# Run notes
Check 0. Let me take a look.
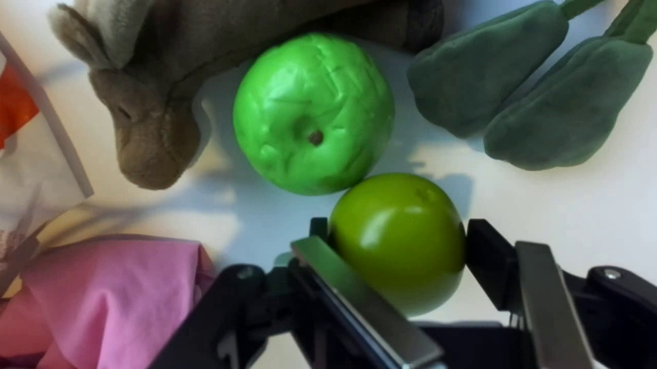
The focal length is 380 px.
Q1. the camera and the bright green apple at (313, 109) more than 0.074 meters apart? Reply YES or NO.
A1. YES

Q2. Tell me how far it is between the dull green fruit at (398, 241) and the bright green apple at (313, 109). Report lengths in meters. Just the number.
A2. 0.068

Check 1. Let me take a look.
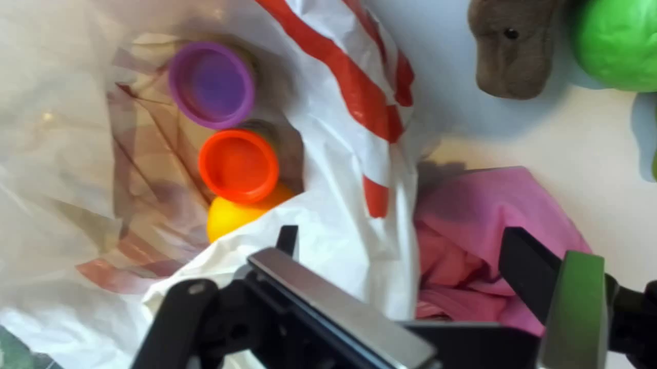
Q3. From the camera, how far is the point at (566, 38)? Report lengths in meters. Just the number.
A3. 0.247

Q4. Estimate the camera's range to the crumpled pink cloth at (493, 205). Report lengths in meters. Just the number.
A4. 0.254

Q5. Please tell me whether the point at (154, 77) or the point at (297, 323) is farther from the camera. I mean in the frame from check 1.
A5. point at (154, 77)

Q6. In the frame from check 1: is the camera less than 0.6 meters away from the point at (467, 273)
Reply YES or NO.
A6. YES

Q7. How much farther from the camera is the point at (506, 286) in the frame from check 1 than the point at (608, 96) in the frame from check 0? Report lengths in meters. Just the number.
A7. 0.089

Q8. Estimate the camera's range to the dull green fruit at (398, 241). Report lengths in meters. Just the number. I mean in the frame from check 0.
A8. 0.145

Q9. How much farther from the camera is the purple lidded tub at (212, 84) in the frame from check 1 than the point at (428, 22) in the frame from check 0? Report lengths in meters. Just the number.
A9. 0.029

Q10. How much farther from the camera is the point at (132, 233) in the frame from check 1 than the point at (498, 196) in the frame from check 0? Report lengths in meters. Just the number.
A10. 0.062

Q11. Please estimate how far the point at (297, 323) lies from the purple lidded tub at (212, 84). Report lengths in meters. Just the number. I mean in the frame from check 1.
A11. 0.172

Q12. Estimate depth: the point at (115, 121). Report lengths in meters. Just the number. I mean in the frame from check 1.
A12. 0.273

